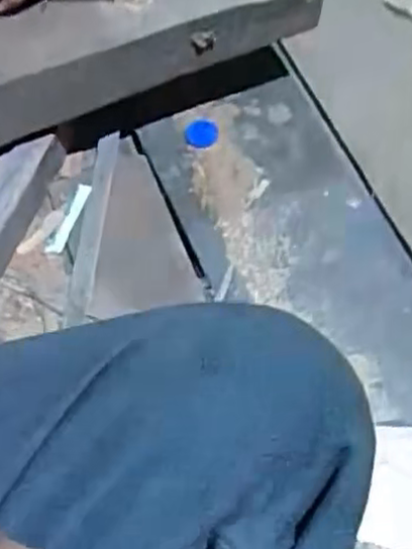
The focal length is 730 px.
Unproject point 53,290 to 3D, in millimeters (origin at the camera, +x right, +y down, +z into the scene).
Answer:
(-143, 15, 680)

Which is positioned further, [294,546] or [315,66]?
[315,66]

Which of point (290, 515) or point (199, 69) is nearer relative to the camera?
point (290, 515)

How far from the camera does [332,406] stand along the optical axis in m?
0.343

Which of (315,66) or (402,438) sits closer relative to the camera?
(402,438)

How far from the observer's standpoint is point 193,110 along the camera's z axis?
2.586 feet

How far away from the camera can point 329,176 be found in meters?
0.739

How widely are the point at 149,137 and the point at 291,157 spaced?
15.2 centimetres

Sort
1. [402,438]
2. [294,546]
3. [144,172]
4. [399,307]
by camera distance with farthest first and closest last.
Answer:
[144,172] → [399,307] → [402,438] → [294,546]

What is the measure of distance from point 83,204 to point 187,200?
0.108m

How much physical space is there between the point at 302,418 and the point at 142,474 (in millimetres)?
80

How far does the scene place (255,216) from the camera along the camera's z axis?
734 millimetres

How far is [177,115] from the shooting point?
78.8 centimetres

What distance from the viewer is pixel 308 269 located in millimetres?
709

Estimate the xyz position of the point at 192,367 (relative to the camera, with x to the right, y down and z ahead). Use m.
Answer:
(-0.007, 0.046, 0.355)

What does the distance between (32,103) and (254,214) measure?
235mm

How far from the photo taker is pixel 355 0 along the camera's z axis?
0.864m

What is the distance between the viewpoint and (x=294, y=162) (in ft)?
2.434

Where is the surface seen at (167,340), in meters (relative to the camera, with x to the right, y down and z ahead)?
(-0.020, 0.034, 0.368)

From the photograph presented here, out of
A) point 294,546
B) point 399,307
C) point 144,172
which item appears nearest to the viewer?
point 294,546

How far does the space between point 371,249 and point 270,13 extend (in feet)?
0.768

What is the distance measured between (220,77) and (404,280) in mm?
277

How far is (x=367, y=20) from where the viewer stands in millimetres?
874
